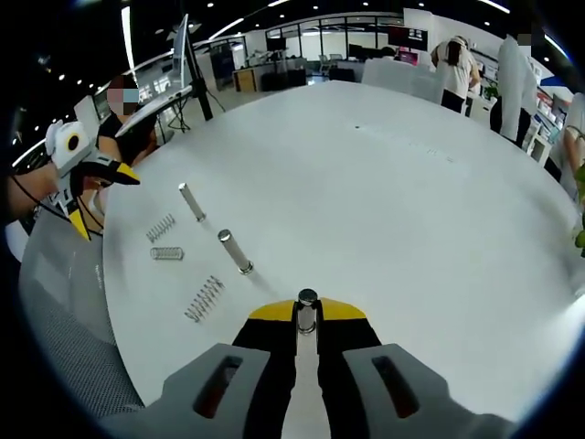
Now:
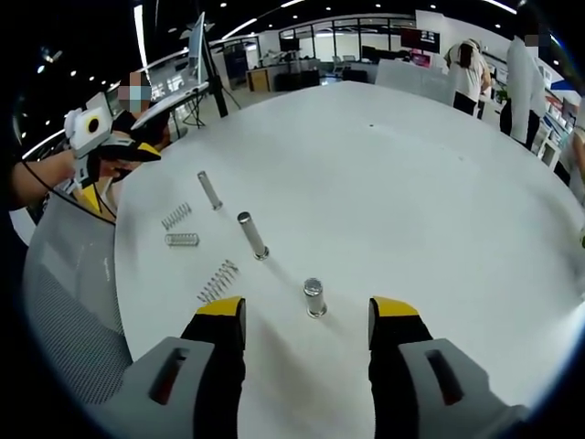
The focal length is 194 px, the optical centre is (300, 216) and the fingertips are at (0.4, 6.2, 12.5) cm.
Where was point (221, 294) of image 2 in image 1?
[208, 310]
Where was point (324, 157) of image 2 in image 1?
[308, 163]
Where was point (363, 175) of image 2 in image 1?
[349, 180]
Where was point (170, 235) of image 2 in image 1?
[155, 249]
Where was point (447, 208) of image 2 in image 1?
[437, 213]
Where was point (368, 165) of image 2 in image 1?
[355, 170]
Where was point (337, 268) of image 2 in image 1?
[323, 279]
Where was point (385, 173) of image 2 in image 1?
[372, 178]
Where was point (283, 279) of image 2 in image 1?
[268, 292]
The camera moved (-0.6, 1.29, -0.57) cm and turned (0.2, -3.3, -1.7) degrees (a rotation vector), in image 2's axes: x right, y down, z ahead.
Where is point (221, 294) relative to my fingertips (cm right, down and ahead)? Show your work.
In image 1: (208, 310)
Lens distortion: too large to triangulate
Depth ≈ 16.8 cm
Right of the camera ≈ -7.7 cm
Down from the camera ≈ 7.7 cm
Offset = (right, down, depth) − fingertips = (-7.7, 7.7, 16.8) − (0.4, 6.2, 12.5) = (-8.1, 1.5, 4.3) cm
Would closing now pinch that exact spot? no
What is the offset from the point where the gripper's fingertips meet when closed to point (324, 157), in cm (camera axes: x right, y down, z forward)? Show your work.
In image 1: (308, 163)
Lens distortion: small
Without the rotation = (308, 163) rotated by (-0.2, 3.3, 1.7) degrees = (321, 164)
Disparity in y = 164 − 157 = 7 px, too small to triangulate
Depth ≈ 31.1 cm
Right of the camera ≈ 3.9 cm
Down from the camera ≈ -9.8 cm
Offset = (right, down, depth) − fingertips = (3.9, -9.8, 31.1) − (0.4, 6.2, 12.5) = (3.5, -16.0, 18.6) cm
Would closing now pinch that exact spot? no
